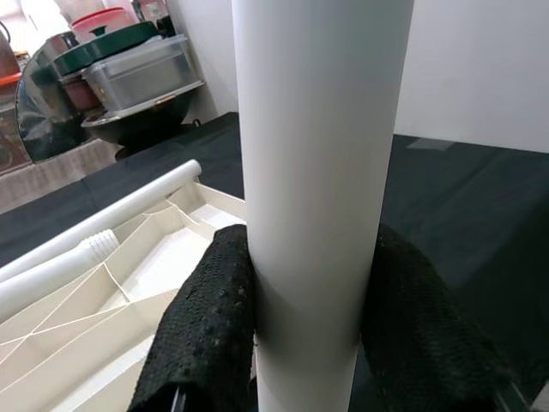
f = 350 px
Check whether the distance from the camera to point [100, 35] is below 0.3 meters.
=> no
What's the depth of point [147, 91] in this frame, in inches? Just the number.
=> 34.7
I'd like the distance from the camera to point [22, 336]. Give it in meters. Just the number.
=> 0.323
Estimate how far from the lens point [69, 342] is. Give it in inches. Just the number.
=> 11.5
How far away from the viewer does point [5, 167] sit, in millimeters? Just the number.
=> 998
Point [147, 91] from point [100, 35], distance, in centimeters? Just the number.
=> 16.3
